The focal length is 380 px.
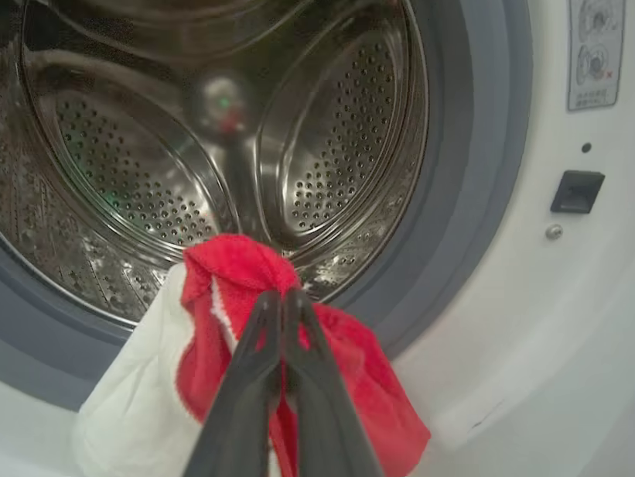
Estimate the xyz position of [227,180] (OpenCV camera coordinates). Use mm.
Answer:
(-130, -83, 534)

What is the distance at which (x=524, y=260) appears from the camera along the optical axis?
21.3 cm

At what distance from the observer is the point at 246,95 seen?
19.82 inches

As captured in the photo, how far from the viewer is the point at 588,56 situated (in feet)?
0.556

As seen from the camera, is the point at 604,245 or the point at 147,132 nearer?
the point at 604,245

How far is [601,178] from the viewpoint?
0.644ft

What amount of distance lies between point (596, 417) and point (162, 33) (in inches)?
21.88

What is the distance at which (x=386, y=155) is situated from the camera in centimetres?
52.8

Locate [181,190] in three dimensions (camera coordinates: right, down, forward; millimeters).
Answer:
(-190, -66, 514)

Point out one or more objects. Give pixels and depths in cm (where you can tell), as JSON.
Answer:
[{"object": "grey gasket", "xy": [467, 161], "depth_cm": 18.3}, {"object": "clothes", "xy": [235, 265]}]

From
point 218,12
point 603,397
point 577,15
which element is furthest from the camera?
point 218,12

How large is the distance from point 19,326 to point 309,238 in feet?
1.297

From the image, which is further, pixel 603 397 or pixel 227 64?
pixel 227 64

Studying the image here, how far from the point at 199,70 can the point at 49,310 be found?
1.186 ft

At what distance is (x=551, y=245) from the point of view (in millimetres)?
210

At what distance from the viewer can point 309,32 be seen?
479 mm

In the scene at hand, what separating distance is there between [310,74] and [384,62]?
0.097 meters

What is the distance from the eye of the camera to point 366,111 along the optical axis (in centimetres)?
51.9
